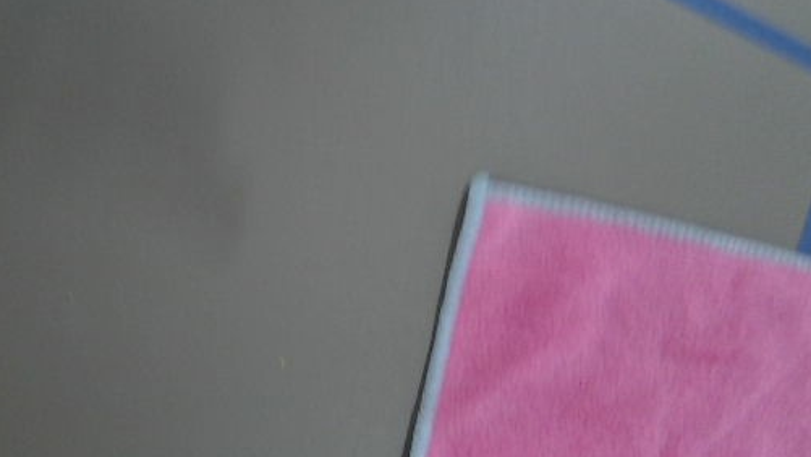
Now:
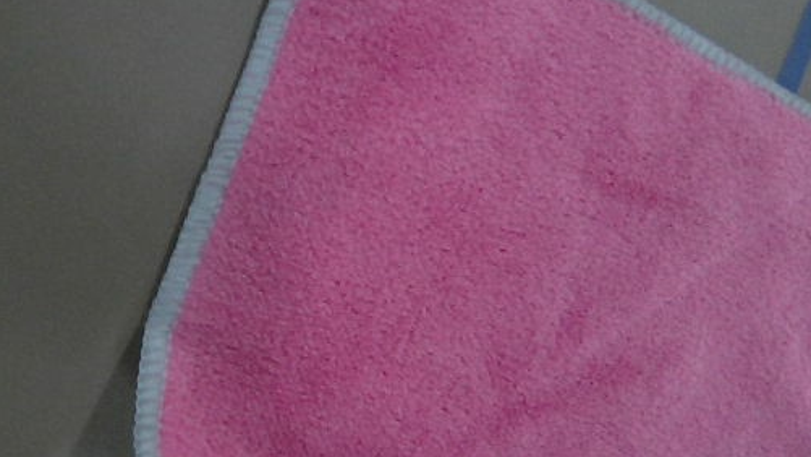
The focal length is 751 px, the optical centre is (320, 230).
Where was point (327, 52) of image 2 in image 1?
[484, 322]
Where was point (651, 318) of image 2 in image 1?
[724, 439]
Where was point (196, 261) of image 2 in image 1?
out of view
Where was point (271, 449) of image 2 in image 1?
out of view
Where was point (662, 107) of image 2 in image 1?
[713, 296]
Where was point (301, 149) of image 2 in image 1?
[476, 386]
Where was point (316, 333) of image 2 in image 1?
out of view
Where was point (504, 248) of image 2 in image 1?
[614, 416]
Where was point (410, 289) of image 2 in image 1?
[556, 456]
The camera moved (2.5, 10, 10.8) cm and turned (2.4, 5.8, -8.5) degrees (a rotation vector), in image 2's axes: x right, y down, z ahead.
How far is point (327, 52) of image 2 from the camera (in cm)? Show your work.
Match in image 1: (484, 322)
Lens distortion: small
Without the rotation = (484, 322) rotated by (-2.4, -5.8, 8.5) degrees = (389, 370)
Parallax in y = 370 - 52 = 318 px
Pixels from centre = 370 - 230 = 140 px
Depth = (focal length × move down - pixels from centre × move ahead) / parallax = (751 × 10 - 140 × 10.8) / 318 = (7510 - 1512) / 318 = 5998 / 318 = 18.9 cm
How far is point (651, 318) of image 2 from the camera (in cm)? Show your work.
Match in image 1: (724, 439)
Lens distortion: small
Without the rotation = (724, 439) rotated by (-2.4, -5.8, 8.5) degrees = (600, 513)
Parallax in y = 513 - 318 = 195 px
Pixels from centre = 513 - 230 = 283 px
Depth = (focal length × move down - pixels from centre × move ahead) / parallax = (751 × 10 - 283 × 10.8) / 195 = (7510 - 3056.4) / 195 = 4453.6 / 195 = 22.8 cm
